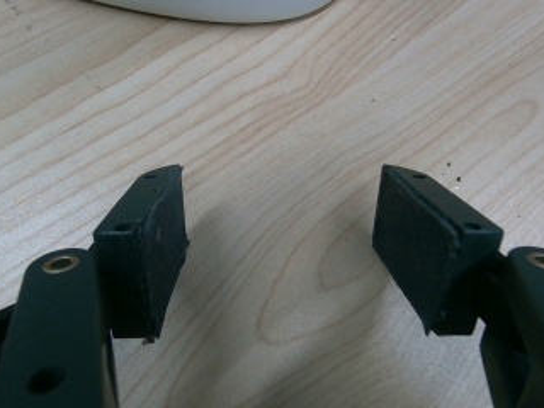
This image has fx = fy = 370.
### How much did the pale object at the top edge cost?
Can't tell from the photo.

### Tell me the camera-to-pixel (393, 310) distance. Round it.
10 centimeters

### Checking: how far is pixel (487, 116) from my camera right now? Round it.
13 centimeters

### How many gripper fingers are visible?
There are two gripper fingers.

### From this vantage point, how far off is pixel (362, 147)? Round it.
12 centimeters

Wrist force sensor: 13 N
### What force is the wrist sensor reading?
13 N

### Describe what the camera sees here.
Two dark gripper fingers reach in from the lower left and lower right, with an open gap between them. Beneath them is a light surface with a wood grain pattern. Part of a smooth, pale object with a curved edge shows at the top.

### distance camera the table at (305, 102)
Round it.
13 centimeters

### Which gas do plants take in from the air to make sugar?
Carbon dioxide

